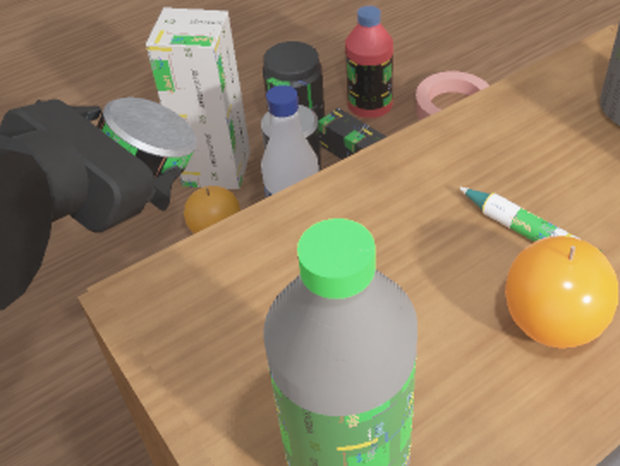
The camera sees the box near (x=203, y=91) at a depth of 90.0 centimeters.
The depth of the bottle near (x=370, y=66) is 102.4 centimeters.
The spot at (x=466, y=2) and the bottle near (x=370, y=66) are 35.1 centimeters apart.
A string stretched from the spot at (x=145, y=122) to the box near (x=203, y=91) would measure 19.3 centimeters.
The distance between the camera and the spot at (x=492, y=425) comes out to 44.1 centimeters.
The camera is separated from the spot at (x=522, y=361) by 46.5 centimeters.
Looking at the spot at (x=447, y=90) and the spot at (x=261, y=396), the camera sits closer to the spot at (x=261, y=396).
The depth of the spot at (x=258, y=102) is 112.8 centimeters.
